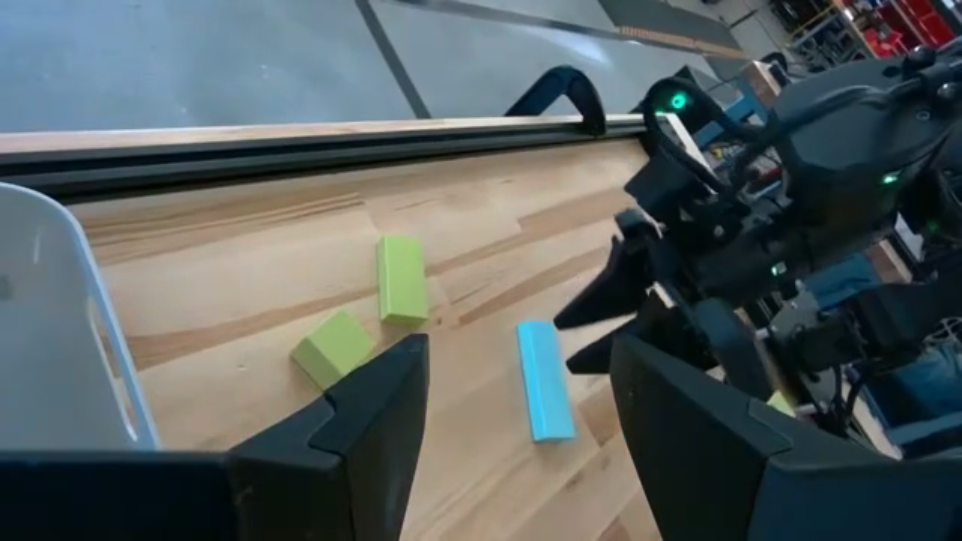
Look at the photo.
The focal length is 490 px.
Which piece, left or right, would the yellow-green cube near [332, 350] land in if the picture were sliced top to bottom at a point between the yellow-green cube near [332, 350] and the light blue bar near [549, 408]?
left
With x increasing rightward in the image, would sorting the list [the yellow-green bar near [402, 283], the light blue bar near [549, 408]] by descending x leave it unchanged?
no
